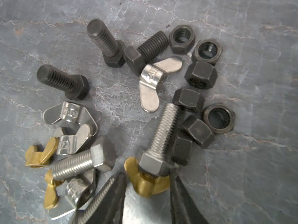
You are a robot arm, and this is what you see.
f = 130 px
Query: Camera-to-point at (55,64) range, in inches?
Result: 6.0 inches
Query: Can you tell how far the black nuts at (198,130) is from the camera, in inches?
Result: 3.4 inches
Query: I need to know: is the brass wing nut at (148,186) over 3 inches from the camera?
Result: yes
Query: How far back from the lens is the point at (257,179), in inches?
Result: 3.7 inches
Query: Report the depth value at the silver bolt at (164,131). Report lengths in inches.
Result: 3.8 inches
Query: Would the point at (272,89) be more than 9 inches from the camera in this shot?
Result: no
Query: What depth does the camera see the point at (177,108) at, in inches?
Result: 3.9 inches
